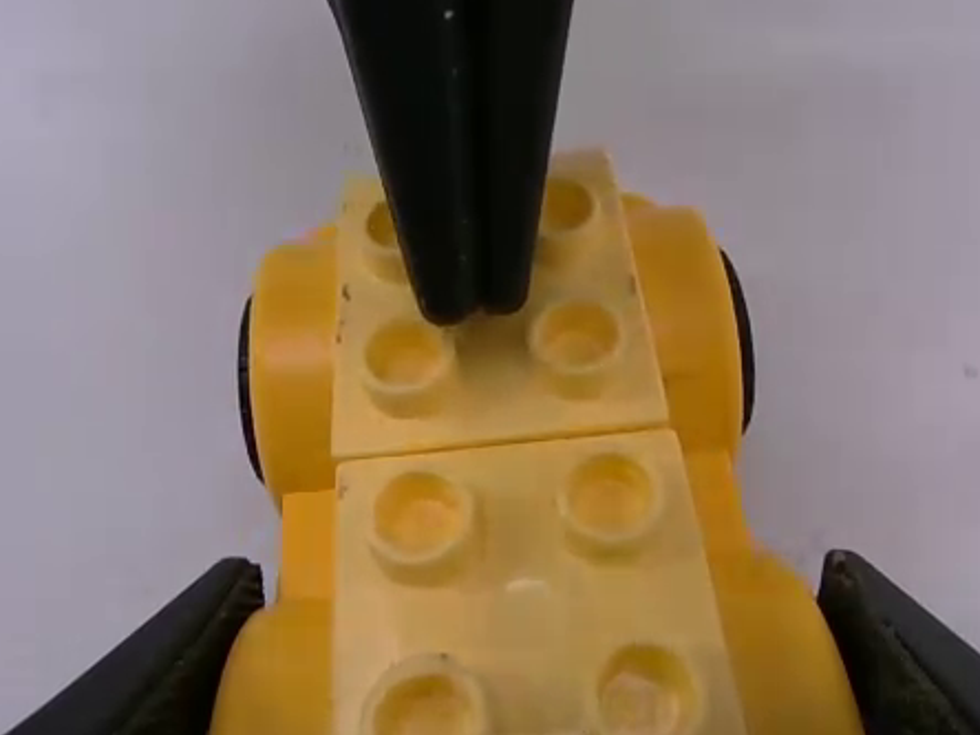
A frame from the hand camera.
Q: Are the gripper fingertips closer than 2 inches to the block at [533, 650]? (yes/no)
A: yes
